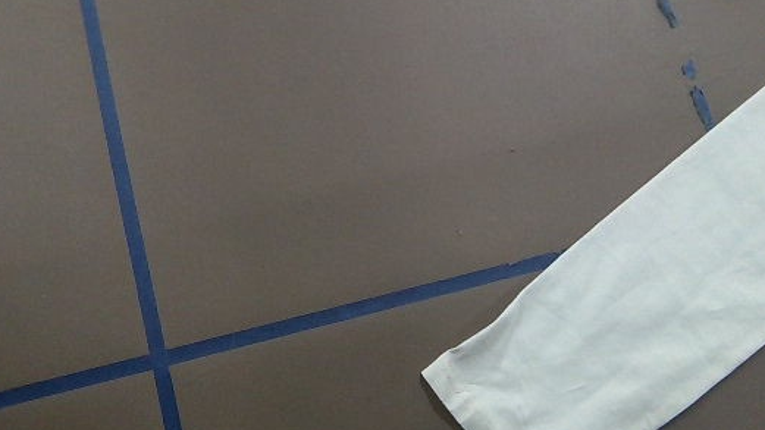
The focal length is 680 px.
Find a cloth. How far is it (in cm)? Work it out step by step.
Pixel: (731, 242)
Edge pixels: (633, 195), (758, 348)
Size in the image = √((758 − 633)² + (348 − 195)²) = 198 px
Physical size ≈ 12.9 cm
Distance = focal length × physical size ÷ size in the image = 680 × 12.9 ÷ 198 = 44.3 cm
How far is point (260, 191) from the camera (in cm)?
44.8
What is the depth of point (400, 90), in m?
0.470
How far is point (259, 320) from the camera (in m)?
0.431
